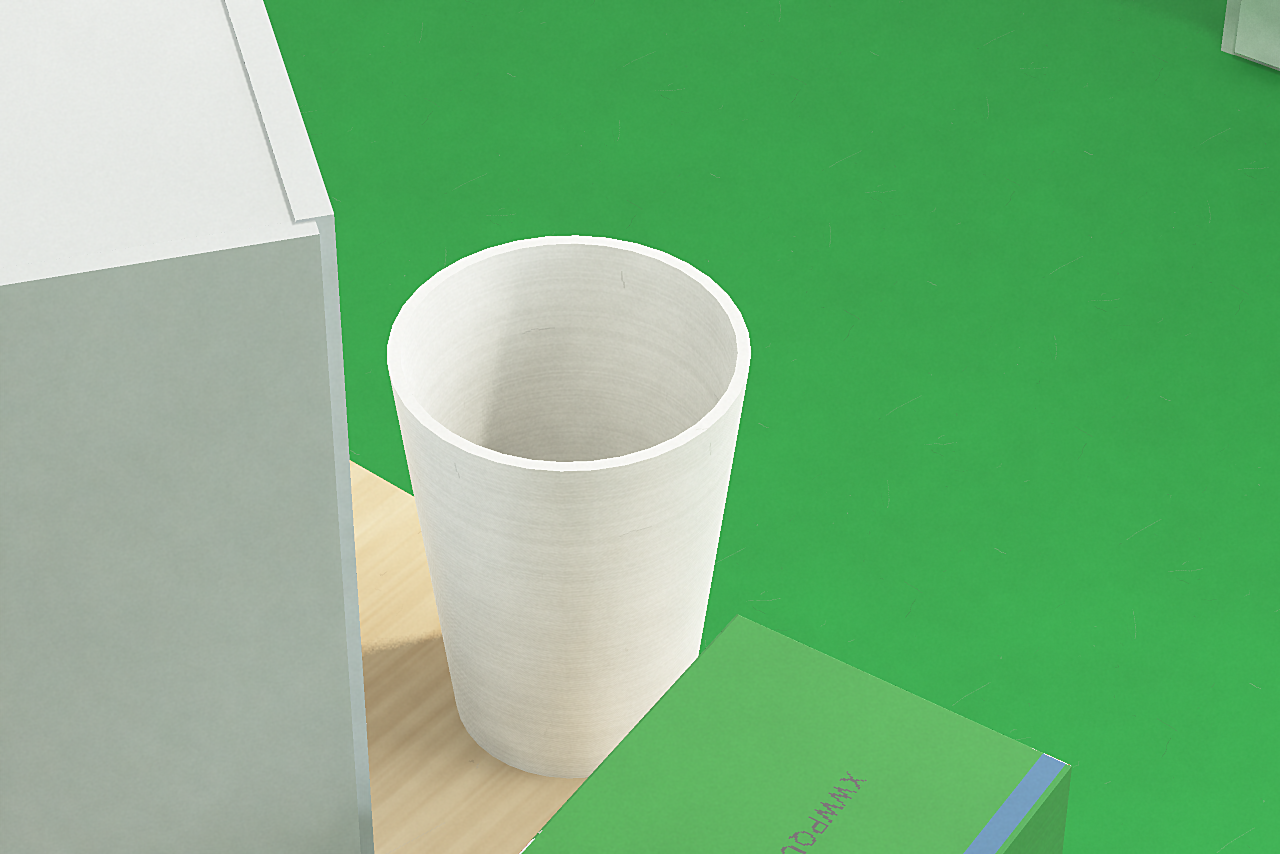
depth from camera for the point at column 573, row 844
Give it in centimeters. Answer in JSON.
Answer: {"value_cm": 63.7}
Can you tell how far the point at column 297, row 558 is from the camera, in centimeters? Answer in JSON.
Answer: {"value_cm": 61.7}
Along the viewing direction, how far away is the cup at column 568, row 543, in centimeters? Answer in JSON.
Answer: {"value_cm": 86.5}
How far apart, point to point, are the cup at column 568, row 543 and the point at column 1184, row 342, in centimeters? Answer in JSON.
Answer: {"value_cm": 141.3}
